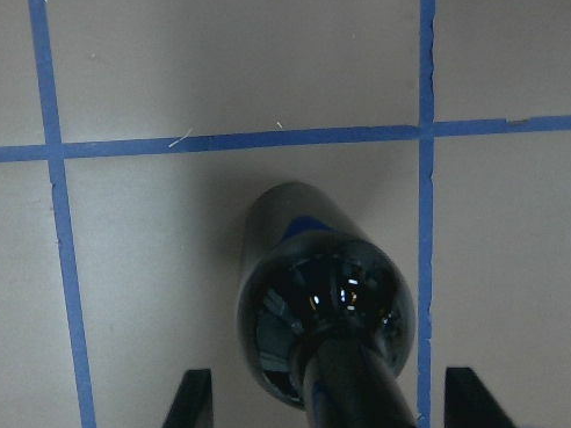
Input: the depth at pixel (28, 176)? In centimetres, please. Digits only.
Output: 34.4
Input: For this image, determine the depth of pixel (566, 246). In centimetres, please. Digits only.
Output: 38.0
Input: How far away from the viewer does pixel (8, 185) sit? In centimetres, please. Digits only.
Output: 34.5
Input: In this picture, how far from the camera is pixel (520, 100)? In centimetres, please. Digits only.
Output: 35.4
